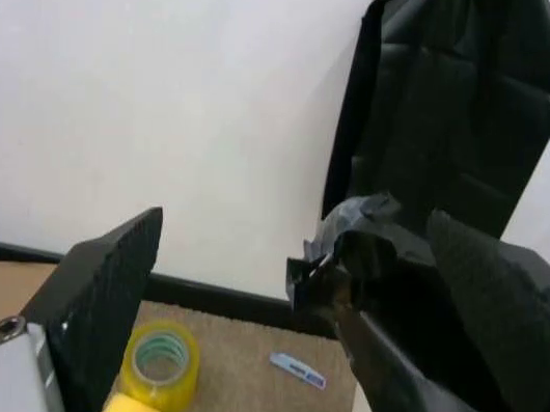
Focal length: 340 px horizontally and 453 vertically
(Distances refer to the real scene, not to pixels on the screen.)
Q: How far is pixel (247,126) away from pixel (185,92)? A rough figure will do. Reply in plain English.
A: distance from pixel (247,126) to pixel (185,92) is roughly 11 centimeters
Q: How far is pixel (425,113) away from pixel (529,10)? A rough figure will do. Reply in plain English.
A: distance from pixel (425,113) to pixel (529,10) is roughly 16 centimeters
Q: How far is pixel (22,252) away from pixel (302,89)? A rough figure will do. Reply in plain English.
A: distance from pixel (22,252) to pixel (302,89) is roughly 56 centimeters
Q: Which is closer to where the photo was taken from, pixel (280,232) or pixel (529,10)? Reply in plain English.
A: Measured from the camera, the closer of pixel (280,232) and pixel (529,10) is pixel (529,10).
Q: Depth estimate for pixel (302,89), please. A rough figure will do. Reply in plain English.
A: Looking through the camera, pixel (302,89) is about 54 centimeters away.
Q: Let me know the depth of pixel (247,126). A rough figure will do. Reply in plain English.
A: The z-distance from the camera to pixel (247,126) is 55 centimeters.
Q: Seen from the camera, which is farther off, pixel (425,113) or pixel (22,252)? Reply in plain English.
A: Looking at pixel (425,113) and pixel (22,252), the one further back is pixel (22,252).
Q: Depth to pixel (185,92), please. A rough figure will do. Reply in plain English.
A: The camera sees pixel (185,92) at a depth of 53 centimeters.
